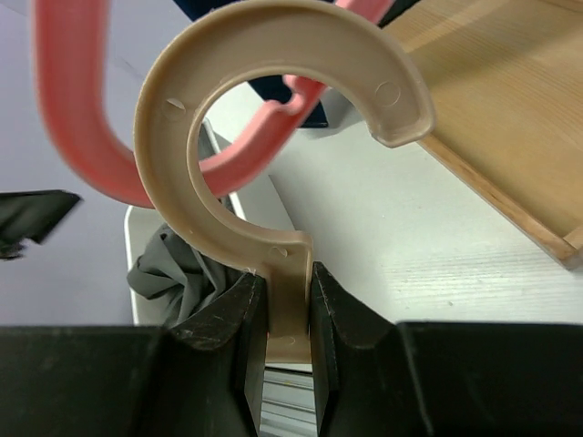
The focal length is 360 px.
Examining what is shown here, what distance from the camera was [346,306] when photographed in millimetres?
93

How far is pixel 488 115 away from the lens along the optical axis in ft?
1.449

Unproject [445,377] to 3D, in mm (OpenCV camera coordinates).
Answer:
(14, 14, 31)

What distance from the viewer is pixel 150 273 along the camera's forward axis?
502mm

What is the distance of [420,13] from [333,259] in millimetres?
408

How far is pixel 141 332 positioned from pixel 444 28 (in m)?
0.613

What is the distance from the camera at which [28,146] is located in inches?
31.03

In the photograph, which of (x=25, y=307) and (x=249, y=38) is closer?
(x=249, y=38)

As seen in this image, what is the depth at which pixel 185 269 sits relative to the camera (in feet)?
1.605

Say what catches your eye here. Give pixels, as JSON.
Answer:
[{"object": "pink hanger", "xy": [83, 137]}]

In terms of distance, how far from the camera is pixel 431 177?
1.572 ft

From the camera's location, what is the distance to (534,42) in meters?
0.429

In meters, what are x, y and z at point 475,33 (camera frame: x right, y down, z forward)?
(0.253, -0.250, 0.482)

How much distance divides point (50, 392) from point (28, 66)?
1045mm

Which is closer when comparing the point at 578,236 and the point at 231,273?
the point at 578,236

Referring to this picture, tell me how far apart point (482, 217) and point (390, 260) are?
0.126 metres

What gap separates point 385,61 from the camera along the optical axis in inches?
3.70

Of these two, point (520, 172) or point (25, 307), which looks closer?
point (520, 172)
